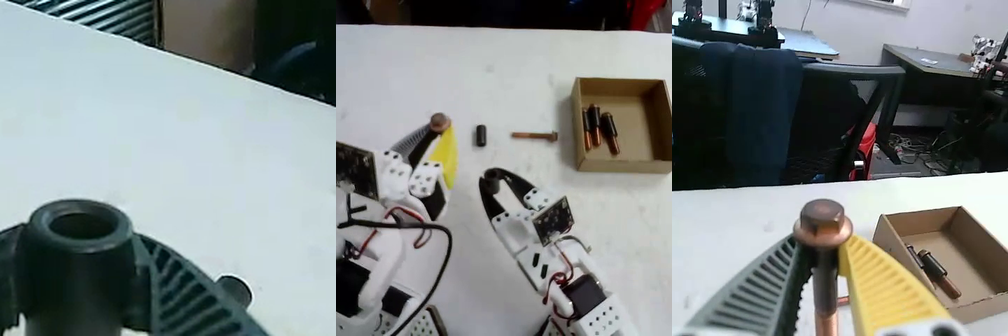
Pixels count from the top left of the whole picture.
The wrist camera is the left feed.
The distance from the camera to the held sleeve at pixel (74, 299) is 0.120 metres.
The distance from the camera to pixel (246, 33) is 1.764 metres.
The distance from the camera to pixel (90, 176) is 0.372 metres.
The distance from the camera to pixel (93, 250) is 0.117 metres.
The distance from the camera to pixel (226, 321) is 0.106 metres.
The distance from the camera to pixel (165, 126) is 0.429 metres.
